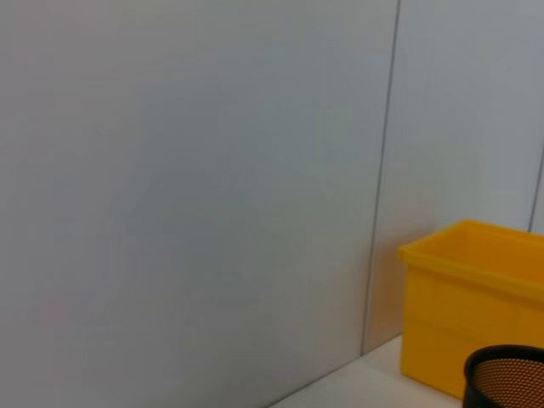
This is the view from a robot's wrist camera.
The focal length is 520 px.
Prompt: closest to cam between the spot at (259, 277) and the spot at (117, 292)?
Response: That would be the spot at (117, 292).

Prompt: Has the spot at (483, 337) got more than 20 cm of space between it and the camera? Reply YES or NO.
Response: YES

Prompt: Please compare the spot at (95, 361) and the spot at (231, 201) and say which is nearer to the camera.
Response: Closer: the spot at (95, 361)

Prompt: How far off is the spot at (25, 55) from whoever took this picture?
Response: Approximately 23.3 cm.

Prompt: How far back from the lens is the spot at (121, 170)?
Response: 27.9 cm or so.

